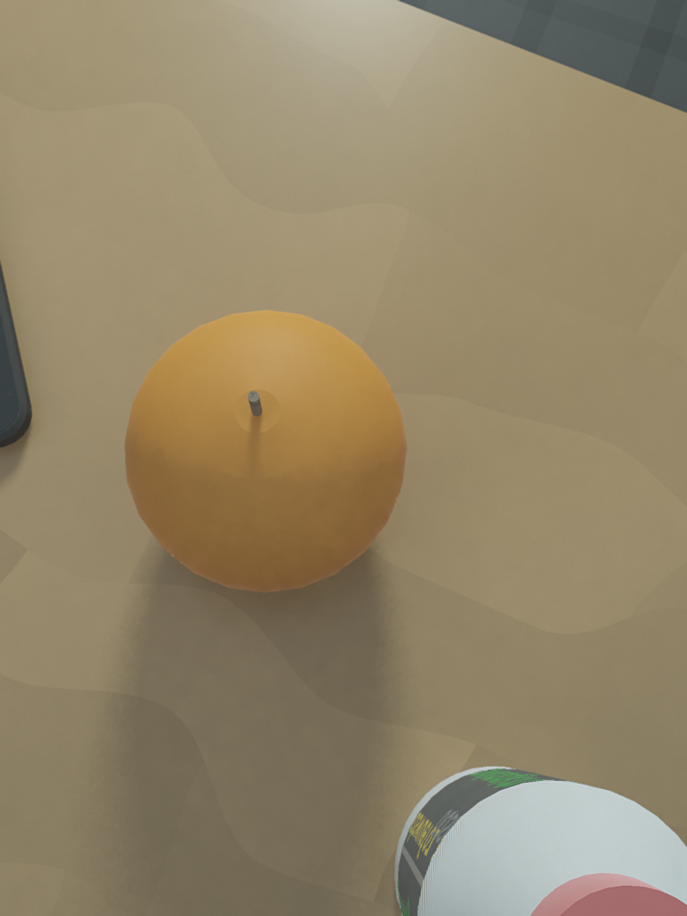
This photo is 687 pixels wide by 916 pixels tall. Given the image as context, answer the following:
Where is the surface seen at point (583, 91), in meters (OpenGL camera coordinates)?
(0.079, 0.121, -0.323)

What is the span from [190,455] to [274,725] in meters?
0.088

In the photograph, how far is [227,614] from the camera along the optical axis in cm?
27.6

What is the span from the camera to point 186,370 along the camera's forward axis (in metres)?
0.230

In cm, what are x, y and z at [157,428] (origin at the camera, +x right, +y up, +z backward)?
(-4.3, 0.7, -22.8)

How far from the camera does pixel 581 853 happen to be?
0.163 metres

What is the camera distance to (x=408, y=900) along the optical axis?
0.210m

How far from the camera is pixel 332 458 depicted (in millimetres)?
224

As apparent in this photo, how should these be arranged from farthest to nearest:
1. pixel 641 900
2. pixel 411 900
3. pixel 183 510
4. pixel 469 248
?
1. pixel 469 248
2. pixel 183 510
3. pixel 411 900
4. pixel 641 900

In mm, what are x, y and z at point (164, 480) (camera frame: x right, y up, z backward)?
(-42, -5, -227)

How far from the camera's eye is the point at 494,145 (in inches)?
12.49

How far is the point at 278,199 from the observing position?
1.021 ft

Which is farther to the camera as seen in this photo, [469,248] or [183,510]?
[469,248]

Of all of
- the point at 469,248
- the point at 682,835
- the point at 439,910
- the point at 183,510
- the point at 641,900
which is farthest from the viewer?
the point at 469,248

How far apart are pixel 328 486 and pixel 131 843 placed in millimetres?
116

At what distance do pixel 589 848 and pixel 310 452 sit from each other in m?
0.101

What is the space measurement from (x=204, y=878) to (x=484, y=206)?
0.705ft

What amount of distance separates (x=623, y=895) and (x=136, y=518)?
0.588 ft

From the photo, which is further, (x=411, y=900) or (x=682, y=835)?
(x=682, y=835)

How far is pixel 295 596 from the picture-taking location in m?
0.278

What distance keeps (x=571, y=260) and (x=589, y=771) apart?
0.502 ft

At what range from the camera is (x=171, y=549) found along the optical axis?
0.240 metres

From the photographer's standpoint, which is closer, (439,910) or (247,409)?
(439,910)
